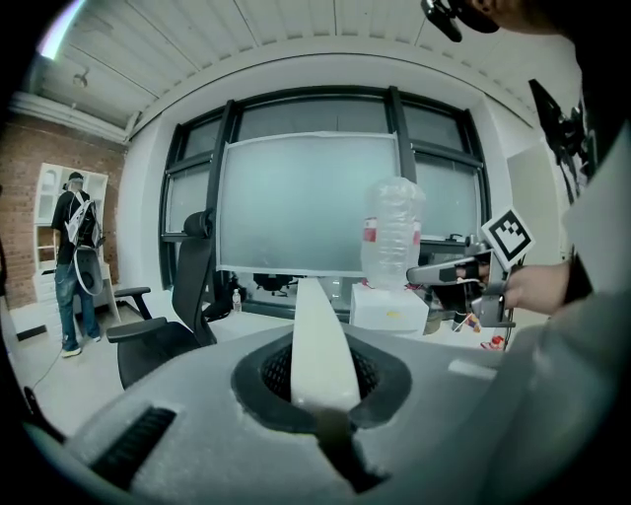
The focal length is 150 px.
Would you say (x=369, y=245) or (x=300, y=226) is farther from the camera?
(x=300, y=226)

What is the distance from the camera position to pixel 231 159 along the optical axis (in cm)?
122.0

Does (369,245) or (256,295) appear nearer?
(369,245)

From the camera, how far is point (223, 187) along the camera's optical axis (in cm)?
125.3

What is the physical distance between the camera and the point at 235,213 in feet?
4.140

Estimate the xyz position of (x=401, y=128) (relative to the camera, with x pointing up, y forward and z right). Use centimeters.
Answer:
(100.8, 93.4, 70.8)

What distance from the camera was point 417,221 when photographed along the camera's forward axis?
1.694ft

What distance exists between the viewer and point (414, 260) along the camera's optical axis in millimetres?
570

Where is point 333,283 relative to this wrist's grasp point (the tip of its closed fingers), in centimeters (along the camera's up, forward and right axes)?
(-27.2, 128.7, 15.5)

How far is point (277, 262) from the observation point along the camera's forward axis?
1.256m

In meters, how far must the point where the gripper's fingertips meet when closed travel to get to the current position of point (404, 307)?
0.538

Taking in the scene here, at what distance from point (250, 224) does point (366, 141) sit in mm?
1239

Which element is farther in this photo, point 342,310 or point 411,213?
point 342,310

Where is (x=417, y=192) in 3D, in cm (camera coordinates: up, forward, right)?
(21.7, 48.6, 38.5)

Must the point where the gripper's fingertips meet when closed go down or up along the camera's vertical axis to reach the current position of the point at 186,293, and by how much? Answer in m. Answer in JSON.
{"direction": "down", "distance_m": 0.176}

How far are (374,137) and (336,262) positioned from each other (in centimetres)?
113.5

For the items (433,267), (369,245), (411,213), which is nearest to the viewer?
(433,267)

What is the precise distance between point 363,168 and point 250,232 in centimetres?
110.7

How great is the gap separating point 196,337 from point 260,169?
4.351ft

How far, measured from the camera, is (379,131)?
3.633 feet

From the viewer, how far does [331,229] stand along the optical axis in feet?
3.859

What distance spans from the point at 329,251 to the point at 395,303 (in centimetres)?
73.1

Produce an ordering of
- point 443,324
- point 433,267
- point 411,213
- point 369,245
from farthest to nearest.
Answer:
point 443,324
point 369,245
point 411,213
point 433,267

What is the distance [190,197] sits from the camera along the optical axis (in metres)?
1.309

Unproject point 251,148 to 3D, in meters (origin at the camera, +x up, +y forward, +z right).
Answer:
(0.961, 1.187, -0.614)

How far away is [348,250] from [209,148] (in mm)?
1902

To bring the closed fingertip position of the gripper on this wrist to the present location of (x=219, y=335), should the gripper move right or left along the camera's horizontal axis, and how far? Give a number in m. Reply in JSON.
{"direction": "left", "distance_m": 0.790}
